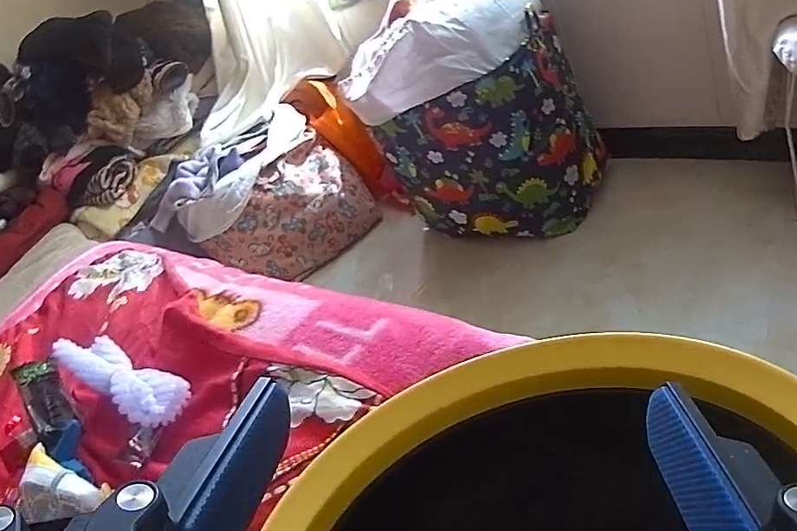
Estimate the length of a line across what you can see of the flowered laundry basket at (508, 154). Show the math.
True size ≈ 50.5 cm
Edge pixels: (423, 216), (580, 97)
Size in the image = √((580 − 423)² + (216 − 97)²) = 197 px
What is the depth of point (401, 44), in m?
1.07
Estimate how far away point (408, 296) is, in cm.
131.4
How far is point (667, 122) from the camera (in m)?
1.36
